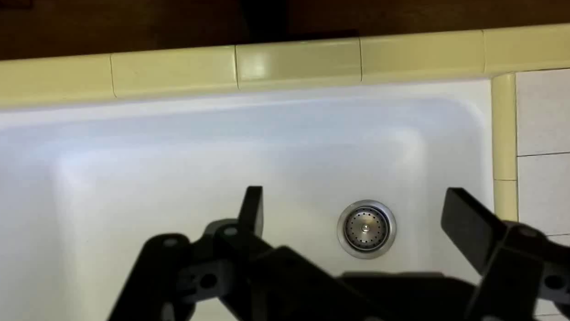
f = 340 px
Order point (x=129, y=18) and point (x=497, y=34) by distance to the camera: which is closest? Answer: Of point (x=497, y=34) and point (x=129, y=18), the one nearer the lens is point (x=497, y=34).
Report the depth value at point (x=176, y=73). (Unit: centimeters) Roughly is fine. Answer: Relative to the camera, point (x=176, y=73) sits at a depth of 48 centimeters.
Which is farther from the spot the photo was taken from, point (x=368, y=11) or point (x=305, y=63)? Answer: Of point (x=368, y=11) and point (x=305, y=63), the camera is farther from point (x=368, y=11).
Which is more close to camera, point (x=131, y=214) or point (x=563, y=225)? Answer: The nearer to the camera, of point (x=131, y=214) and point (x=563, y=225), is point (x=563, y=225).
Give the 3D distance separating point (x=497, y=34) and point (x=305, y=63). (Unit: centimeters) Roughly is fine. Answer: Straight-line distance, point (x=497, y=34) to point (x=305, y=63): 27 centimeters.
